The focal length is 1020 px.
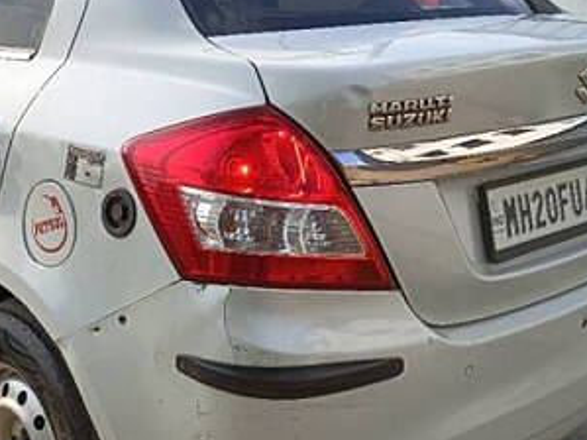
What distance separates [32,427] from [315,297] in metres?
0.88

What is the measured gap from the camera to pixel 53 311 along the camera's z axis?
2122 millimetres

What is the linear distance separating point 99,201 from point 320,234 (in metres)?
0.47

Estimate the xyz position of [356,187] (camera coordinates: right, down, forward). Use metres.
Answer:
(0.11, -0.06, 1.90)

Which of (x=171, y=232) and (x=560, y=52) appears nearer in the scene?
(x=171, y=232)

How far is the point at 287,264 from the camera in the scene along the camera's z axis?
6.12ft

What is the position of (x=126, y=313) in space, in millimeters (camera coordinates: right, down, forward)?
(-327, 183, 1967)

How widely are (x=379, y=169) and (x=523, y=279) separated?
0.47 metres

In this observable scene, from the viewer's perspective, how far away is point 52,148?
215cm

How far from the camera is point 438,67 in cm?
201

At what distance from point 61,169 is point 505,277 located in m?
0.95

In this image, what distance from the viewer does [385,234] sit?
1.94 metres

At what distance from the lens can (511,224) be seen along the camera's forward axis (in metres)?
2.15

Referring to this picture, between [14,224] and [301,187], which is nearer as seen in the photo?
[301,187]

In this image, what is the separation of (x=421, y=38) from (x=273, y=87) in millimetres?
512

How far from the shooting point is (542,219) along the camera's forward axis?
2.23 meters

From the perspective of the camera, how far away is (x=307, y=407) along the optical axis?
6.07ft

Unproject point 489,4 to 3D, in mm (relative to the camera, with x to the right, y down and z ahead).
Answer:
(534, -589, 2835)

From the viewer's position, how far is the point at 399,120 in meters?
1.94

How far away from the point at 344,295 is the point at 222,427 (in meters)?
0.33
